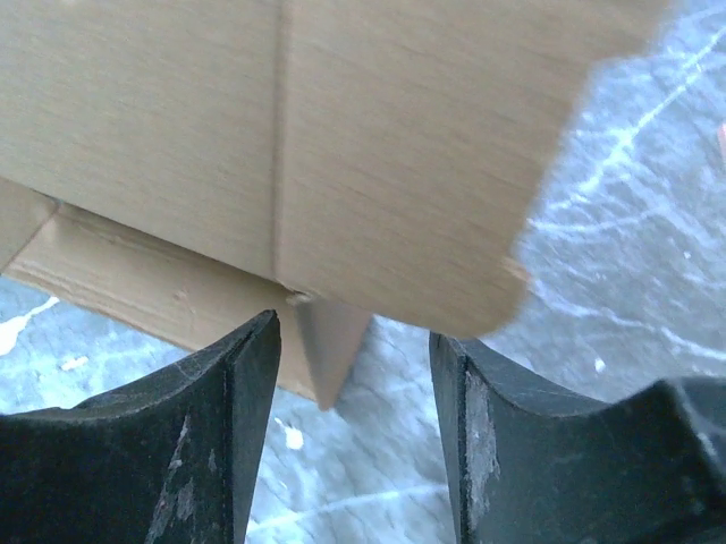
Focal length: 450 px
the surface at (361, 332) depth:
19.5 cm
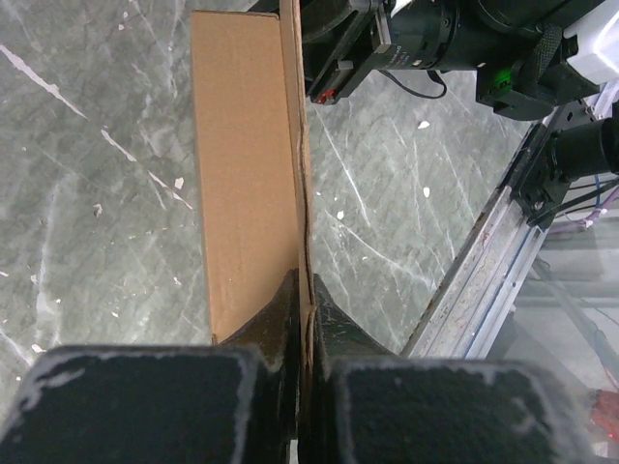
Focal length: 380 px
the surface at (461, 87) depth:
42.4 cm
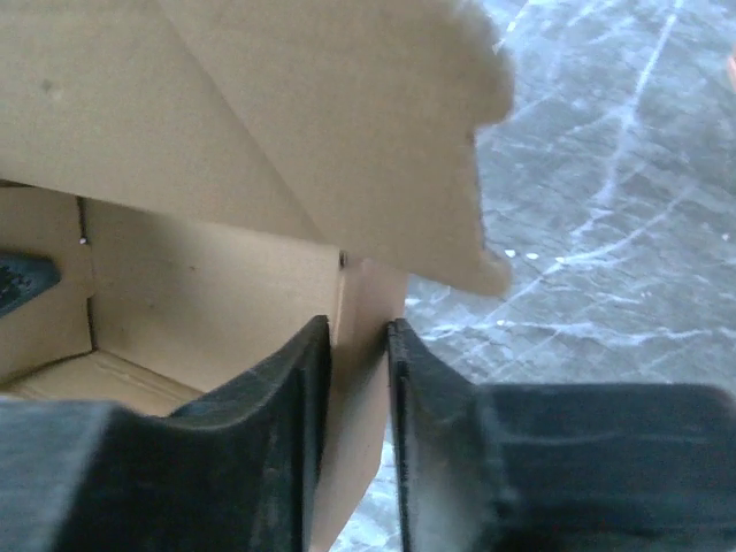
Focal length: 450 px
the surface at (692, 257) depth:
21.0 cm
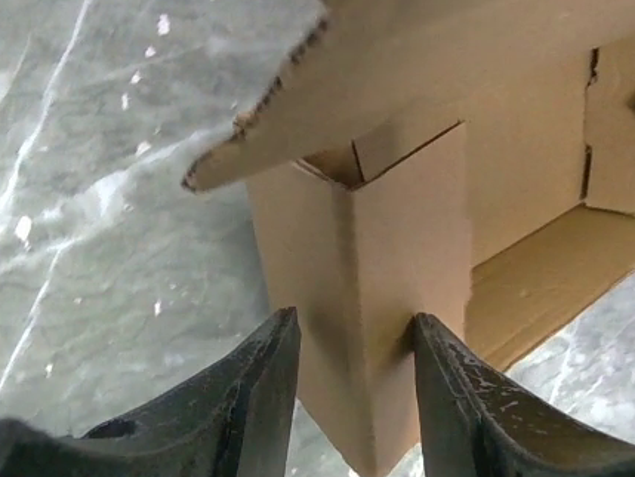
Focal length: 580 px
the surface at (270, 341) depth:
12.3 cm
